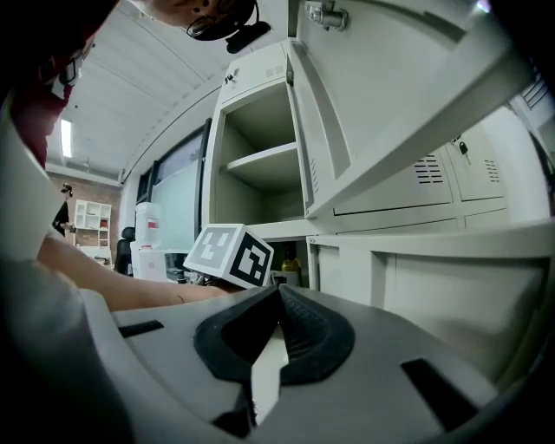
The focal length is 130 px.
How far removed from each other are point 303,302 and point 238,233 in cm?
9.5

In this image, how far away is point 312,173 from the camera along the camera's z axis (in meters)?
0.228

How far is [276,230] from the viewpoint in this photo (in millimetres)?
252

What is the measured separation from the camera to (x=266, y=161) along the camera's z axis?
37.2 cm

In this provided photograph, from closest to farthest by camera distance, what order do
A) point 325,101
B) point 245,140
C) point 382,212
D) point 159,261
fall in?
point 325,101 < point 382,212 < point 245,140 < point 159,261

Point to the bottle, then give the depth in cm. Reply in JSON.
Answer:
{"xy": [290, 264], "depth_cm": 31.4}

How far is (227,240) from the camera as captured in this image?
13.7cm

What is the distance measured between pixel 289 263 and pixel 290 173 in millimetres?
317

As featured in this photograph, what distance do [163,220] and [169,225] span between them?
0.808 feet

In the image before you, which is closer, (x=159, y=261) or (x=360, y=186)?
(x=360, y=186)

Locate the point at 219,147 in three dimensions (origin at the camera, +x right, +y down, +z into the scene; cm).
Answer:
(-18.3, -22.5, 36.1)

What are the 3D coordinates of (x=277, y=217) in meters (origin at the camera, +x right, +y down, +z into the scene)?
(-0.007, -0.014, 0.691)

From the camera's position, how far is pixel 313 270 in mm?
218

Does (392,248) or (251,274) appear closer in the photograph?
(392,248)

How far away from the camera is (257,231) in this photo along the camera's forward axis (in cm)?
26.5

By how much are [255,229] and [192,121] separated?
2.250 meters

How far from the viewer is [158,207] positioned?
111.5cm

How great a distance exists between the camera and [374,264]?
0.288 ft
